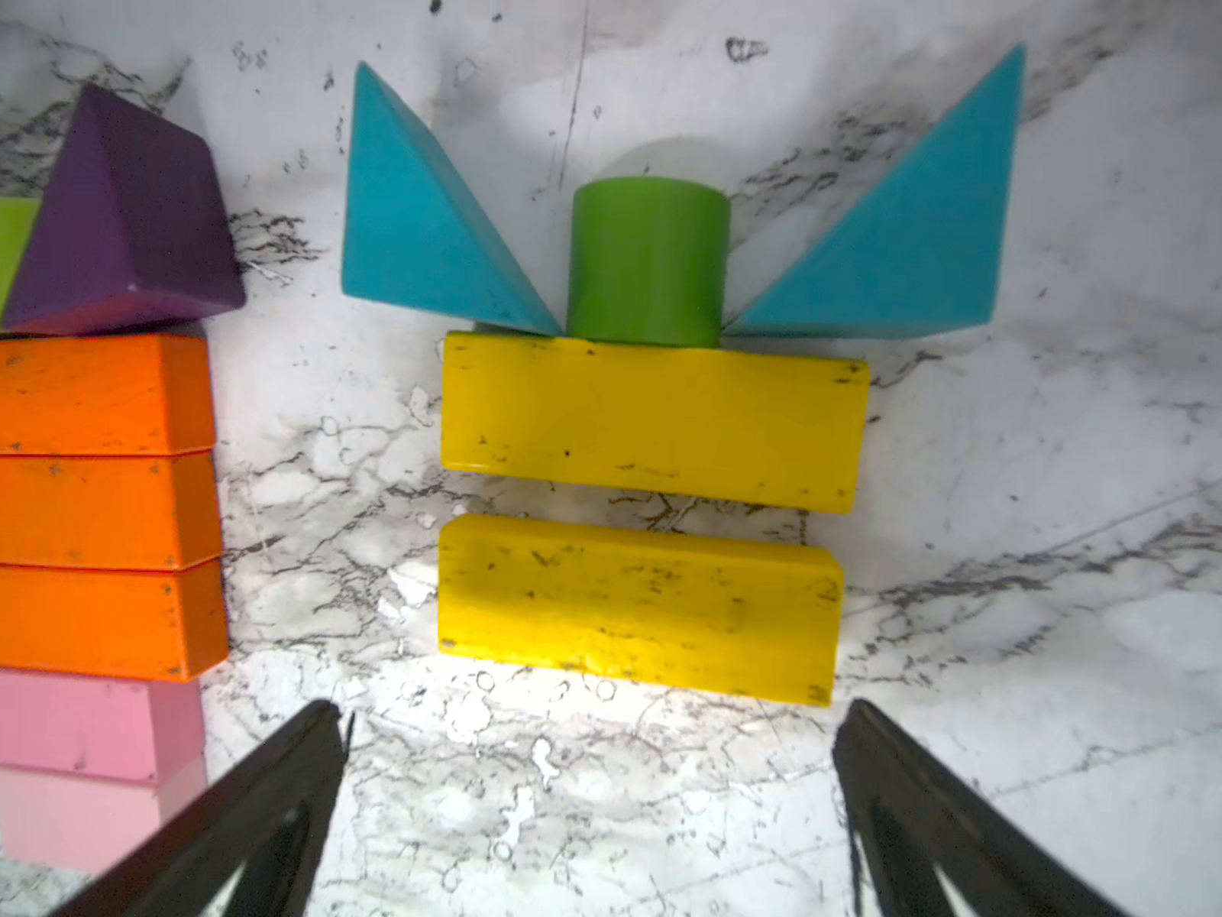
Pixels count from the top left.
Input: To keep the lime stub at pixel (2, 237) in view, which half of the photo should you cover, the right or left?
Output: Right.
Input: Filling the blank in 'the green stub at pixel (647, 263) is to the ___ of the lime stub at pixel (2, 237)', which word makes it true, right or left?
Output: Right.
